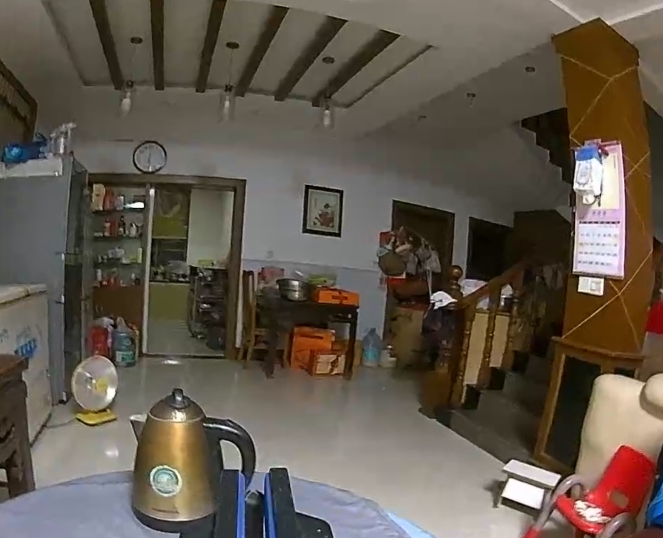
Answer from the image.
the surface at (13, 121) depth ... 2.83 meters
the surface at (331, 367) compared to the surface at (575, 218), nearer ... the surface at (575, 218)
more remote of the surface at (3, 208) and the surface at (443, 49) ... the surface at (443, 49)
far object the surface at (394, 284) vs the surface at (109, 34) ... the surface at (394, 284)
